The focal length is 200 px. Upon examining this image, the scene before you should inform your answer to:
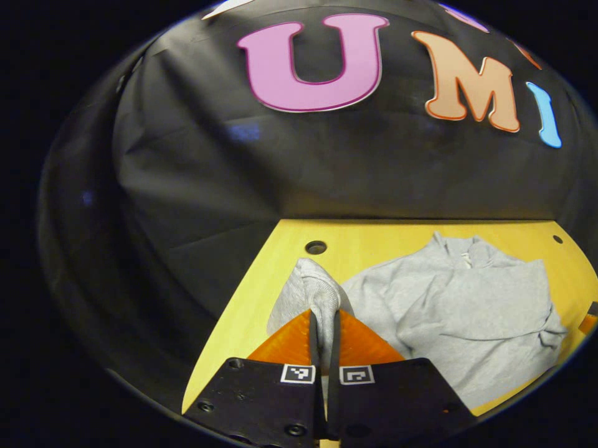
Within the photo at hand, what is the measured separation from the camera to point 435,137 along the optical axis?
1.077 feet

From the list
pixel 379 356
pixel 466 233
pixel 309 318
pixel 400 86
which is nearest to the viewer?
pixel 379 356

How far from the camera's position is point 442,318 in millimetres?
201

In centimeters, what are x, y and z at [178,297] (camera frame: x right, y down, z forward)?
(-44.5, 29.1, 57.7)

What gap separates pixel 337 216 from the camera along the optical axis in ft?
1.826

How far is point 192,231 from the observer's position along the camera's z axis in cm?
54.6

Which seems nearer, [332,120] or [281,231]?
[332,120]

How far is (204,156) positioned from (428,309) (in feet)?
2.005

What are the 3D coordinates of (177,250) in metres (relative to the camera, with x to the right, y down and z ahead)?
(-0.400, 0.093, 0.557)

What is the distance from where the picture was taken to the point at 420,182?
413 mm

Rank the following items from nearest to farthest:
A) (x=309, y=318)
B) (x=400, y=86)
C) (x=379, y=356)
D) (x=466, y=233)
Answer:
(x=379, y=356) → (x=309, y=318) → (x=400, y=86) → (x=466, y=233)

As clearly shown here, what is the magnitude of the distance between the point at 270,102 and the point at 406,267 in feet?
1.611

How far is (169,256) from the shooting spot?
1.832ft

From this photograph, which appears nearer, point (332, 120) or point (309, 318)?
point (309, 318)

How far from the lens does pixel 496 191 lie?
349mm

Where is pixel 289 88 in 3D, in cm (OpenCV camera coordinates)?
(-3.5, -32.9, 33.4)

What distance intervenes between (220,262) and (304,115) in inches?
21.39

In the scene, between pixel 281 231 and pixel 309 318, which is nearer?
pixel 309 318

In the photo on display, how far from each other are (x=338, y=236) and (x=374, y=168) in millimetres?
217

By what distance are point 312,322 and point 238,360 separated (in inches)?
2.28

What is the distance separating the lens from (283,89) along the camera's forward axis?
1.111 feet

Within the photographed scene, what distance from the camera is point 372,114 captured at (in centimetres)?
34.0

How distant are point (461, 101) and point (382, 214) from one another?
412 millimetres
